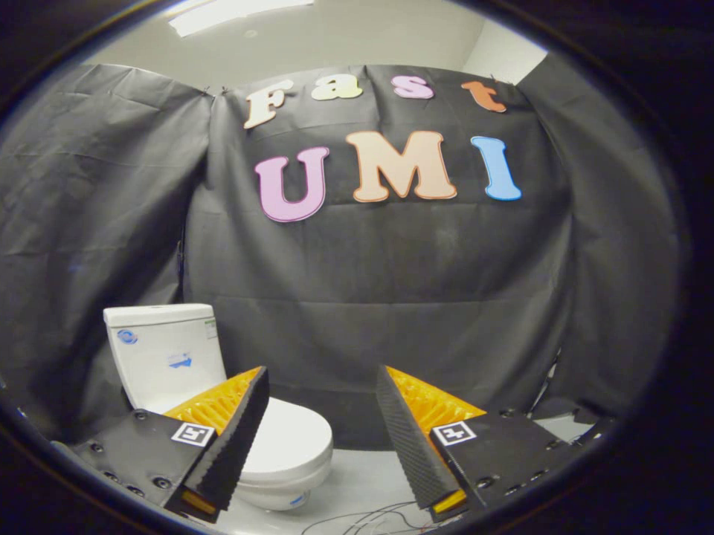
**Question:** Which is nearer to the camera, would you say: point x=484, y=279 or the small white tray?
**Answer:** Not in the image

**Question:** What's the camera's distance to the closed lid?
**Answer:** 13.8 in

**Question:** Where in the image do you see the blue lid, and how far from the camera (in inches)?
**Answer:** No blue lid in view

